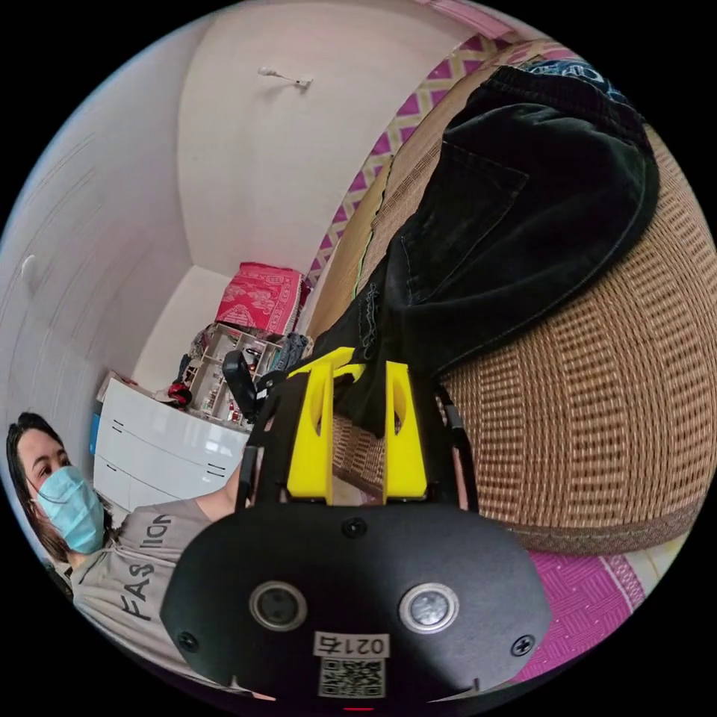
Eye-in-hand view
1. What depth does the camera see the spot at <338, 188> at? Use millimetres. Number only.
2014
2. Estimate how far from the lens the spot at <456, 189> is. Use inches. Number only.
10
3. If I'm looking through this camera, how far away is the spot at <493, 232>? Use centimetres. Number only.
19
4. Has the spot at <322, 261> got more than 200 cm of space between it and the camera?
yes
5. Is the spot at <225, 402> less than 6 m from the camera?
yes
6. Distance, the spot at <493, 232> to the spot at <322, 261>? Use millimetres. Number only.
3378
